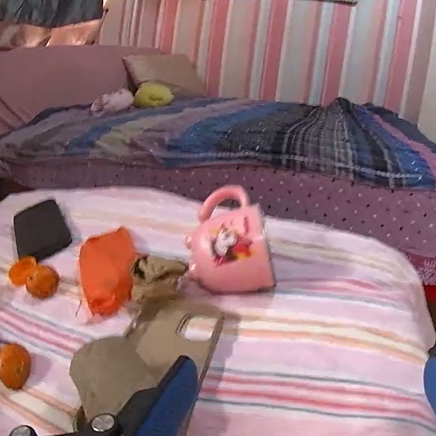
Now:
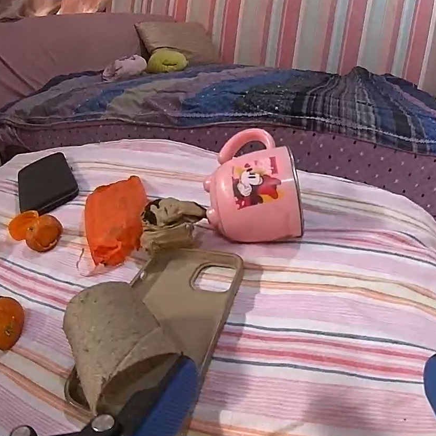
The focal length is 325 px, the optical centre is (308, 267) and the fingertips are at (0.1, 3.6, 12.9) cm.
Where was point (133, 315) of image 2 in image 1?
[128, 364]
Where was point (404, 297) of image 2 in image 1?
[367, 340]
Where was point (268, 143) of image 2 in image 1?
[243, 200]
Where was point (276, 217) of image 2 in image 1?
[250, 272]
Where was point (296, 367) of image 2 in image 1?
[269, 406]
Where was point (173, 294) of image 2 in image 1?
[162, 343]
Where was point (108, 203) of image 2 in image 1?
[100, 256]
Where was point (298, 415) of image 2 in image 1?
out of view
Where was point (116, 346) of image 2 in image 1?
[116, 391]
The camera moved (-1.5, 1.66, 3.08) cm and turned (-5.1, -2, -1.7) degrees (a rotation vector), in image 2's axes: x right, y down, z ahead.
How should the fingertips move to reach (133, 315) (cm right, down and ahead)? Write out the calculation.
Match in image 1: (128, 364)
Lens distortion: too large to triangulate
Depth ≈ 14.6 cm
Right of the camera ≈ -8.9 cm
Down from the camera ≈ 2.4 cm
Offset = (right, down, depth) − fingertips = (-8.9, 2.4, 14.6) − (0.1, 3.6, 12.9) = (-9.0, -1.2, 1.7) cm
Is that point where the fingertips would close? no
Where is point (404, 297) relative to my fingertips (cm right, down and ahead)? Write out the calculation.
Match in image 1: (367, 340)
Lens distortion: too large to triangulate
Depth ≈ 23.0 cm
Right of the camera ≈ 7.0 cm
Down from the camera ≈ 2.2 cm
Offset = (right, down, depth) − fingertips = (7.0, 2.2, 23.0) − (0.1, 3.6, 12.9) = (6.9, -1.4, 10.1) cm
Is that point where the fingertips would close? no
